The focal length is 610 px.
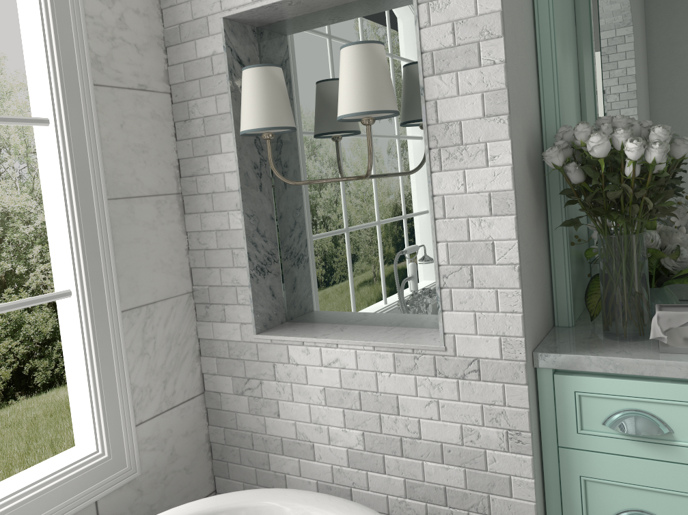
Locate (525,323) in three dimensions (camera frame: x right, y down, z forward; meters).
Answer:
(0.49, 0.18, 1.66)

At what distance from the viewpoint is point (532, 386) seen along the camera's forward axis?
5.62 feet

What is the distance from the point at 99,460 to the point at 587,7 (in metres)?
2.25

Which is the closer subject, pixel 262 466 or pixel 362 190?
pixel 362 190

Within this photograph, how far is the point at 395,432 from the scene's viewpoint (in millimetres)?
1902

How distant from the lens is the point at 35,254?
7.11 metres

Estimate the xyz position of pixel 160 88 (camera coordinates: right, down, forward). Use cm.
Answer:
(-65, -60, 213)

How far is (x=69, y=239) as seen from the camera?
1.82 metres

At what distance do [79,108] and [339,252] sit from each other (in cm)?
95

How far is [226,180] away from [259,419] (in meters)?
0.85

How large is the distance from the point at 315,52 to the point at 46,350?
647cm

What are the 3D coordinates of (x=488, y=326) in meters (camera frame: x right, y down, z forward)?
(0.40, 0.19, 1.70)

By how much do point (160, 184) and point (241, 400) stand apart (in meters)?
0.82

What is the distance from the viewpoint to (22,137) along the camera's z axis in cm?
696

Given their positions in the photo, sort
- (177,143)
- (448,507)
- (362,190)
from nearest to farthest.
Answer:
(448,507) < (362,190) < (177,143)

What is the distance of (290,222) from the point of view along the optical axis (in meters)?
2.21

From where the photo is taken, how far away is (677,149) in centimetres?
166

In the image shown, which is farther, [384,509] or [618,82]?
[618,82]

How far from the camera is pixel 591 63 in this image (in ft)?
7.10

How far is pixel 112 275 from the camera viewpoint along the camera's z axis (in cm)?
194

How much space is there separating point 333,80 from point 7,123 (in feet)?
3.27

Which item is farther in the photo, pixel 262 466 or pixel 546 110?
pixel 262 466

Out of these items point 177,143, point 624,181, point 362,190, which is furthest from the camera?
point 177,143
